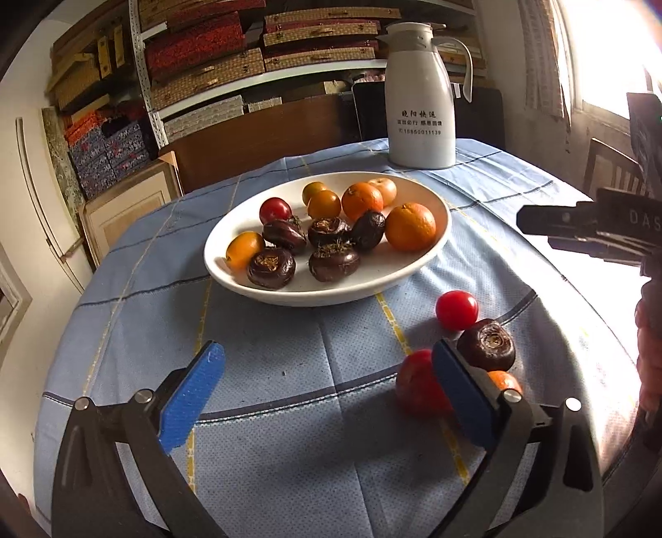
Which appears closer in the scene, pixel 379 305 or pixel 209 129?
pixel 379 305

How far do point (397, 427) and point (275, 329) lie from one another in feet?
0.386

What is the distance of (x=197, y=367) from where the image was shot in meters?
0.085

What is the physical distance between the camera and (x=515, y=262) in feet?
0.662

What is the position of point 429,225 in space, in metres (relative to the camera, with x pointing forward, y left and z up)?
(0.200, -0.086, 0.040)

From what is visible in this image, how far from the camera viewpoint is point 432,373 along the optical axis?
0.112 meters

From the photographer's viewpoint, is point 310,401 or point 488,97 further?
point 488,97

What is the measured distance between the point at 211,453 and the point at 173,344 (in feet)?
0.368

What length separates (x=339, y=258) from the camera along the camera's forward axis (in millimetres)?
199

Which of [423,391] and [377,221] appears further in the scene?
[377,221]

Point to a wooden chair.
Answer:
[608,170]

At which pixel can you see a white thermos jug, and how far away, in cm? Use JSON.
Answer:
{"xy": [421, 95], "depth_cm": 34.0}

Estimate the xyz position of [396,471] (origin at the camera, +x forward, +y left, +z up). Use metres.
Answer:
(0.101, -0.037, -0.106)

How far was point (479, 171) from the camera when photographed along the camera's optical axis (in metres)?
0.394

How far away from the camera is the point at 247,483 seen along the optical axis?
10.3 cm

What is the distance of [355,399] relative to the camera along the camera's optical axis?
0.463 feet

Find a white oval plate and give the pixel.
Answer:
(378, 272)

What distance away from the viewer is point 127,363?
179 millimetres

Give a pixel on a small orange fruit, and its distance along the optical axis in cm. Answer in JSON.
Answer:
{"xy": [504, 380], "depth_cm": 9.9}

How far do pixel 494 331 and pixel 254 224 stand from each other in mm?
281

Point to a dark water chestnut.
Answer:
(485, 344)

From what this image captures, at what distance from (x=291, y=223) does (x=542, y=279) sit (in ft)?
0.826

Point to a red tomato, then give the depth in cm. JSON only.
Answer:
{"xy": [456, 309], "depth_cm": 15.4}
